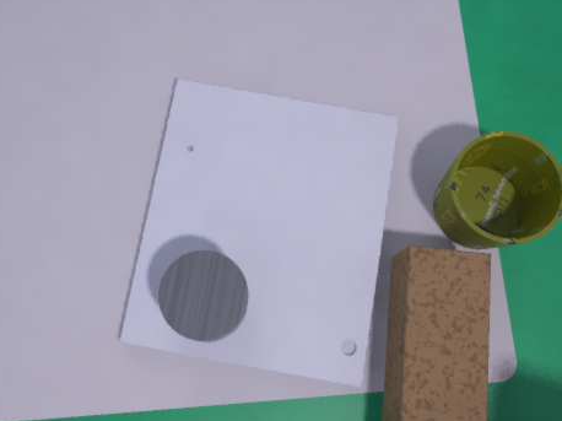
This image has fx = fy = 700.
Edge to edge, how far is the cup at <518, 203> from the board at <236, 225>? 30 millimeters.
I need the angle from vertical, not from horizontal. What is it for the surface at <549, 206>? 5 degrees.
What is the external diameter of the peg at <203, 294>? 51 millimeters.
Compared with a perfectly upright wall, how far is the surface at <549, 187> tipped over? 5 degrees.
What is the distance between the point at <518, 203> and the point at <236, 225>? 185 millimeters.
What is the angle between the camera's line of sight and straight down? 12 degrees.
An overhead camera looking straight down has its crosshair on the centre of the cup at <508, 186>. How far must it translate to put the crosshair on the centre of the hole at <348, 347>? 127 millimeters.
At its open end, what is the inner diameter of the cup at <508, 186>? 62 millimeters.
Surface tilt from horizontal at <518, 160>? 85 degrees.
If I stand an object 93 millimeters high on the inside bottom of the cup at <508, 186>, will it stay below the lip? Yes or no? No.
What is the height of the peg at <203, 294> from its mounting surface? 45 millimeters.
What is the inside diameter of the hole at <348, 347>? 10 millimeters.
